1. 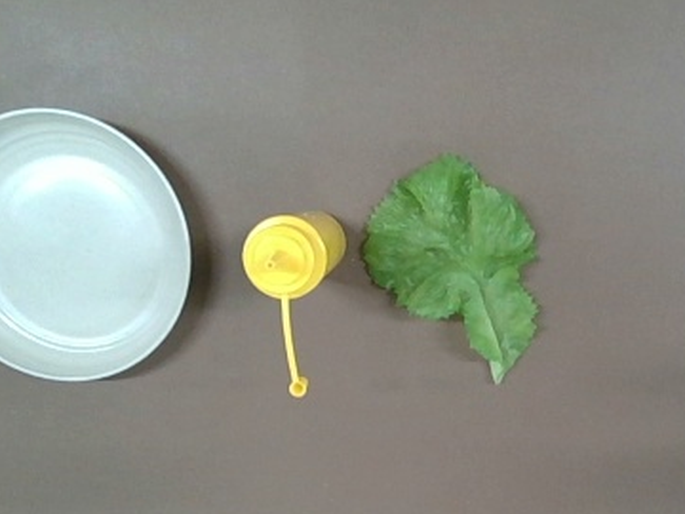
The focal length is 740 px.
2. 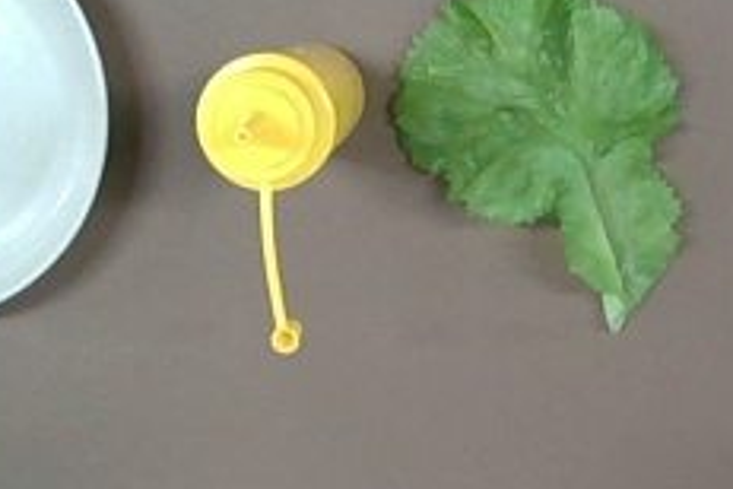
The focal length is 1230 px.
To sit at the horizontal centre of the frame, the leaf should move left.
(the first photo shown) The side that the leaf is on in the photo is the right.
